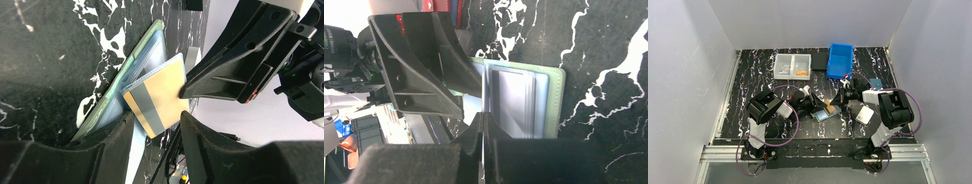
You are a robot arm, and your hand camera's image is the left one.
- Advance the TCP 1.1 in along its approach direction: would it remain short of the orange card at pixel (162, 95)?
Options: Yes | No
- No
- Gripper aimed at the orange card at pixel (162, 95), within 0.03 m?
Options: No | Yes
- Yes
